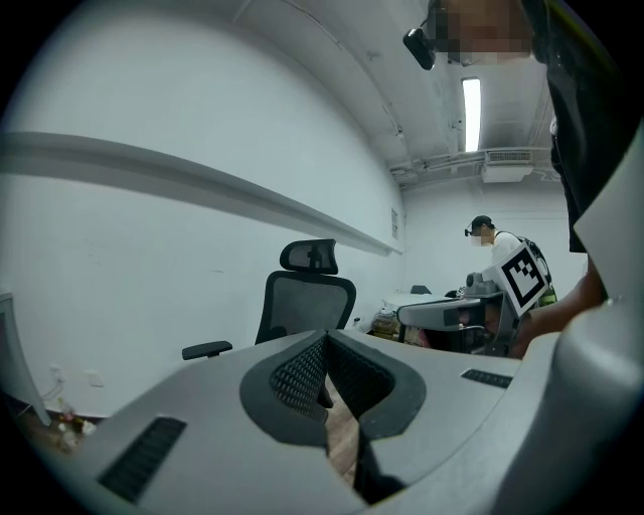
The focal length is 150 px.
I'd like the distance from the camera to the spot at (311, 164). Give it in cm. around 103.0 cm
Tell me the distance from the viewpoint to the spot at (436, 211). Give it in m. around 2.551 m
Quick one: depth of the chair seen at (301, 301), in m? around 0.687 m
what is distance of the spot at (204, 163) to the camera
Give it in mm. around 523 mm
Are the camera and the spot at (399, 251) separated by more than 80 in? yes
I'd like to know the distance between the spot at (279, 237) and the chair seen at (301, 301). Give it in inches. around 20.1 in
